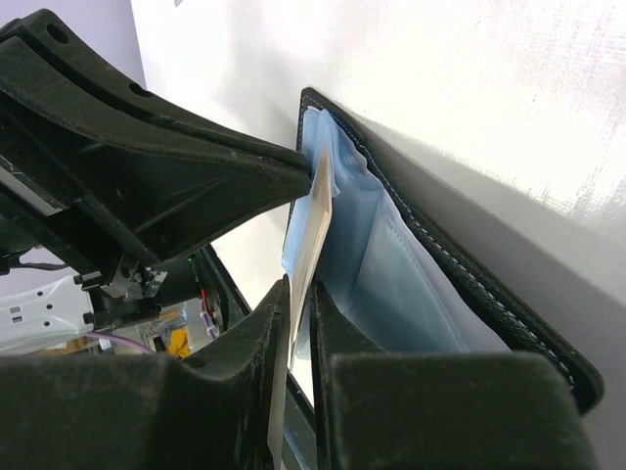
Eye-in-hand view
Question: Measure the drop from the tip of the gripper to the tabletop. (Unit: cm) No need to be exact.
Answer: 4 cm

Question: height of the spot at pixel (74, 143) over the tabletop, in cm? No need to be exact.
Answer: 10 cm

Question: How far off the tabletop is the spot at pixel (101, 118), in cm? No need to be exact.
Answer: 9 cm

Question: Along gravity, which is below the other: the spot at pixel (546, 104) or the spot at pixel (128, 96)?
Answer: the spot at pixel (546, 104)

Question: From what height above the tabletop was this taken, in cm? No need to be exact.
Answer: 9 cm

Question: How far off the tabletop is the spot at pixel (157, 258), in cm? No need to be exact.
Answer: 8 cm

